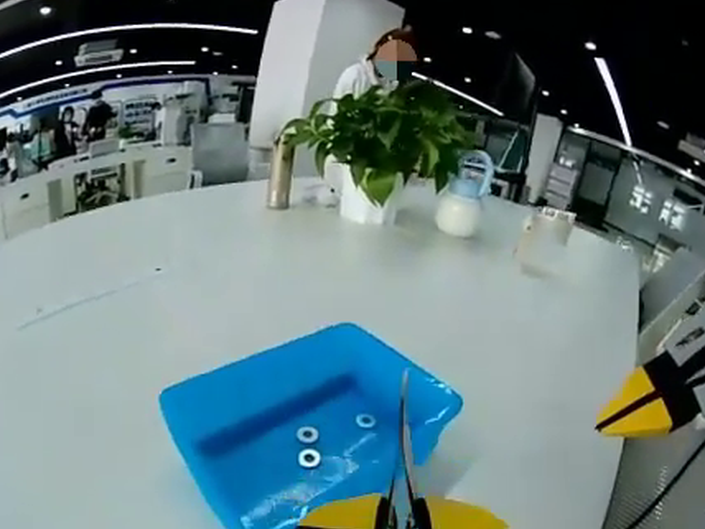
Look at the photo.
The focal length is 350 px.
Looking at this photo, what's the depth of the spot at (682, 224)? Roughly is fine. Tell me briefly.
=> Estimated at 3.6 m.
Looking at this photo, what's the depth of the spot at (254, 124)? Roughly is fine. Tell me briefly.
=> Estimated at 3.4 m.
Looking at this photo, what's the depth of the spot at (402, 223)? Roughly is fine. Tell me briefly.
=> Estimated at 0.8 m.
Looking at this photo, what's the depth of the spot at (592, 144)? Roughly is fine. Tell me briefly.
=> Estimated at 4.6 m.
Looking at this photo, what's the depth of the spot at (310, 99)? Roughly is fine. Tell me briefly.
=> Estimated at 2.9 m.
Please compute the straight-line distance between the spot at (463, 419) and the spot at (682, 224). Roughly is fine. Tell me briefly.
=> approx 6.0 m
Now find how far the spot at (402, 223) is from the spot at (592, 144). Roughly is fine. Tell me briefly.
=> Somewhere around 5.7 m.
